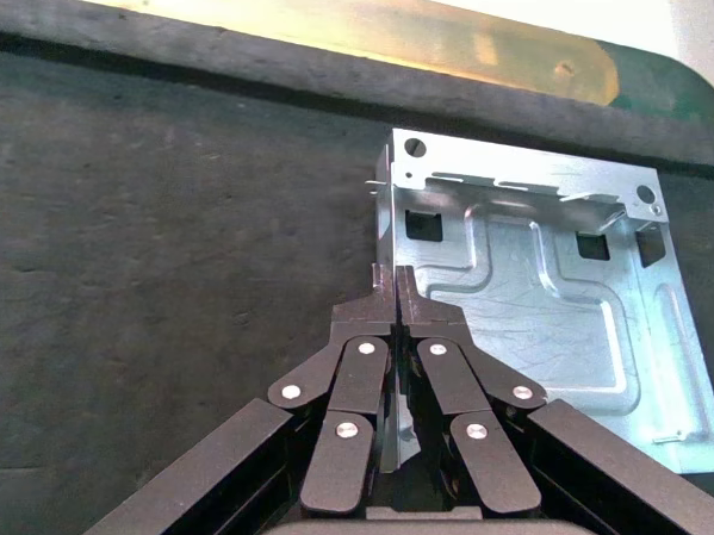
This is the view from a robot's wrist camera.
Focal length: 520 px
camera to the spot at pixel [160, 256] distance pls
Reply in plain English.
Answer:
It's roughly 17.2 centimeters from the lens.
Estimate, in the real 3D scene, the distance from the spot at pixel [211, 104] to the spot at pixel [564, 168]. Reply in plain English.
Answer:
approx 13.2 centimeters
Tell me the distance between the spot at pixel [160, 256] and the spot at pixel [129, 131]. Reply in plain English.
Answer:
Approximately 4.9 centimeters.
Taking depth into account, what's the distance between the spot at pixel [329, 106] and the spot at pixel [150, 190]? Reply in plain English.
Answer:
Approximately 7.5 centimeters.
